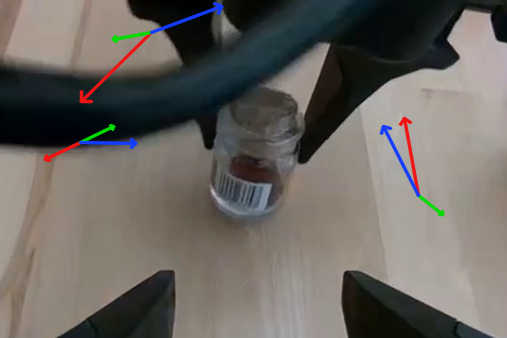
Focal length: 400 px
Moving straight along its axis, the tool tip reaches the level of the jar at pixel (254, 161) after 9 cm.
